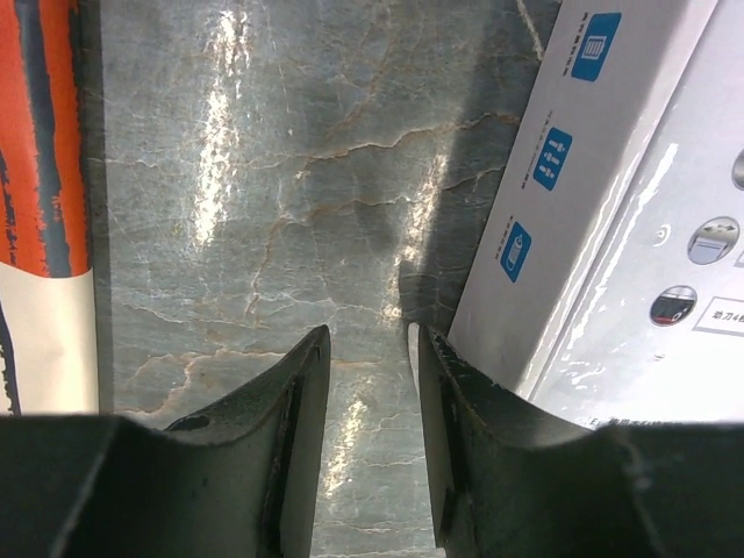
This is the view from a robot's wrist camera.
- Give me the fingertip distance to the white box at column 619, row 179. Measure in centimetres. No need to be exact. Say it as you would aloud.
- eight centimetres
